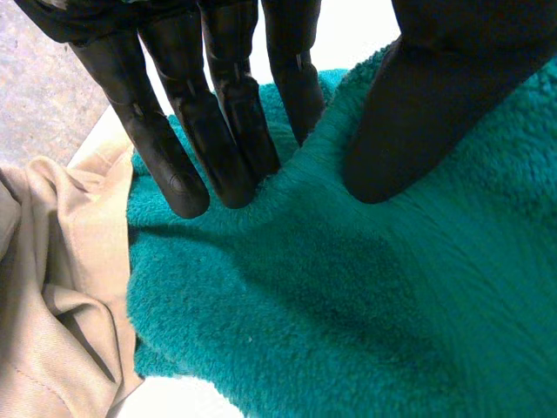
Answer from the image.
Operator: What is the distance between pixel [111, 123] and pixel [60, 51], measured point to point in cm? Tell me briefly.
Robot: Estimated: 16.1cm.
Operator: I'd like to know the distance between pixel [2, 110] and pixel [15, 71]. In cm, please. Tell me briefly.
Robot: It comes to 6.4cm.
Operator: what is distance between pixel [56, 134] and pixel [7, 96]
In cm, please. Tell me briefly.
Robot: Looks like 8.3cm.
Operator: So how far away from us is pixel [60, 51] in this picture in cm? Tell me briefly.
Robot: 55.9cm, roughly.
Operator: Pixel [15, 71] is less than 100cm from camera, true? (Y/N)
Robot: Y
